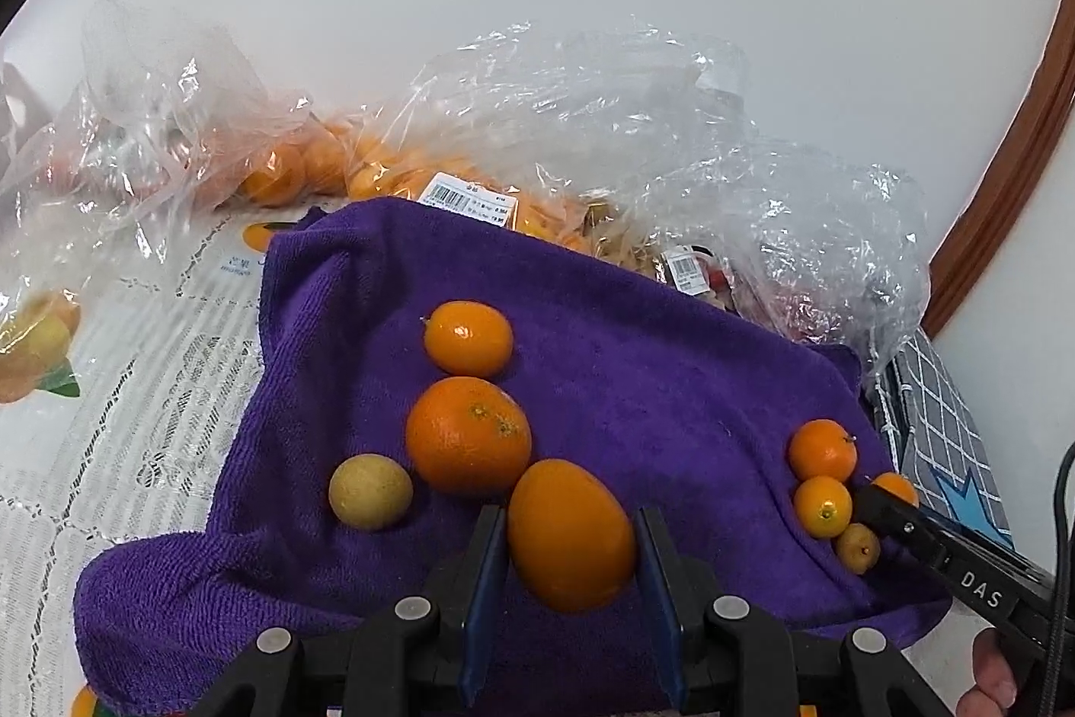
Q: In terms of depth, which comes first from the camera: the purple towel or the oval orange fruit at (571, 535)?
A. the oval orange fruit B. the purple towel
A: A
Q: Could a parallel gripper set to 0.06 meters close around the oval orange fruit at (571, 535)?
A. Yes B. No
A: A
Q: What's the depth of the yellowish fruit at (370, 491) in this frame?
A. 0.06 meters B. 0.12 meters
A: B
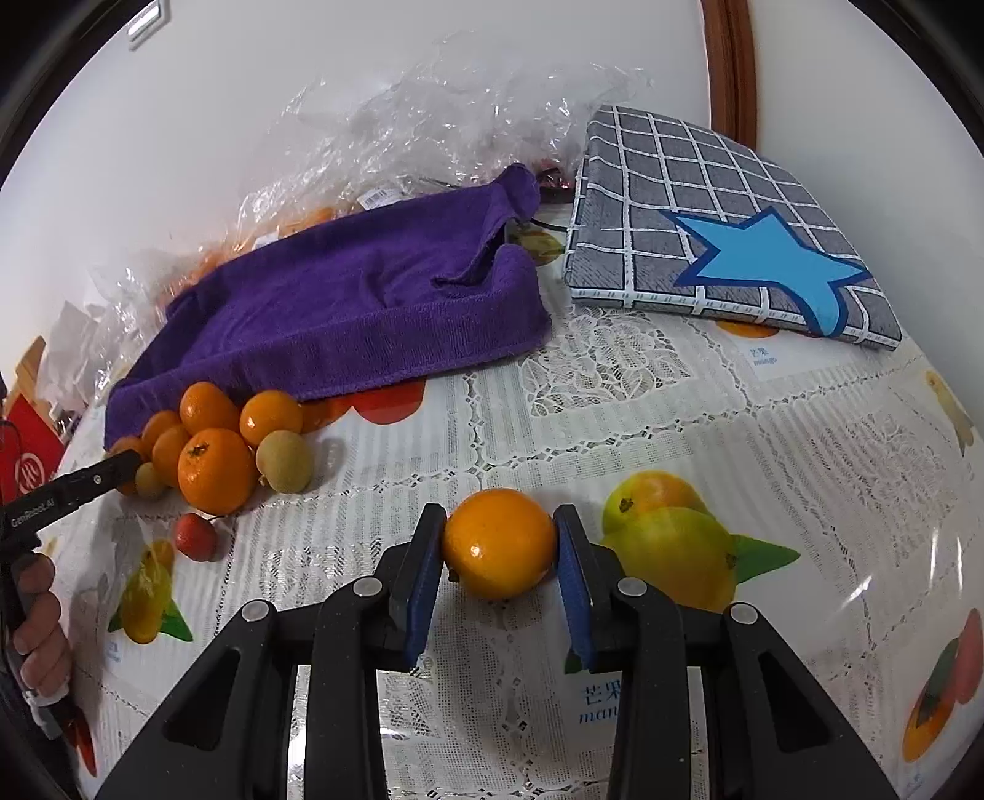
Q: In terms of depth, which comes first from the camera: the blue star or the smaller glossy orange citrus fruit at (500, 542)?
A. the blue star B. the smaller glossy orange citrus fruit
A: B
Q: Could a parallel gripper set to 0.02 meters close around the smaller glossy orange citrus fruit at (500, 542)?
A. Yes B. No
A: B
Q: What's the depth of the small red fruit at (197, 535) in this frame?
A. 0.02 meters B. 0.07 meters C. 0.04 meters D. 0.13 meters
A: D
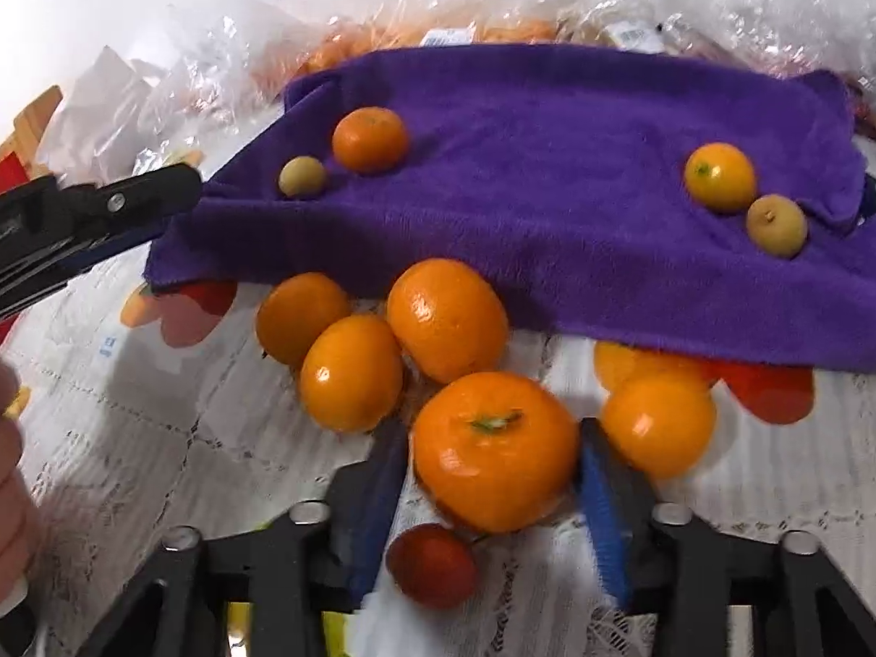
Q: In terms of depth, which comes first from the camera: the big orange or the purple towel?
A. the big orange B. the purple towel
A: A
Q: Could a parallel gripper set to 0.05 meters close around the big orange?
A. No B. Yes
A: B
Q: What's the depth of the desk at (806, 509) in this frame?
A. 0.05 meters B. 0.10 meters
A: B
